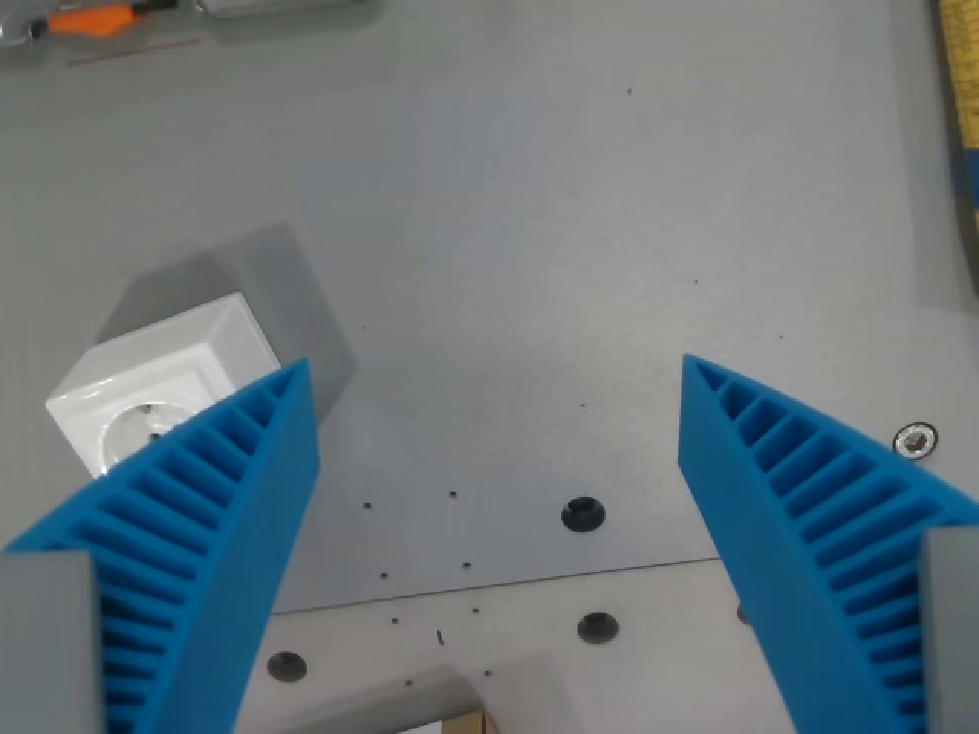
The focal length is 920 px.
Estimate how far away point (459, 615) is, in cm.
40.9
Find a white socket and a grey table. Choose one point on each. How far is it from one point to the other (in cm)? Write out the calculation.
White socket: pixel (161, 375), depth ≈ 30.4 cm
Grey table: pixel (504, 230), depth ≈ 33.3 cm
Offset across the image ≈ 12.4 cm
Depth offset = 33.3 - 30.4 = 2.9 cm
Total distance = sqrt(offset across the image^2 + depth offset^2) = sqrt(12.4^2 + 2.9^2) = 12.7 cm
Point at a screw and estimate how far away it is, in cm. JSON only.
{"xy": [913, 441], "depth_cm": 37.4}
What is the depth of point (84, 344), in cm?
35.0
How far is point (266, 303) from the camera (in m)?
0.34
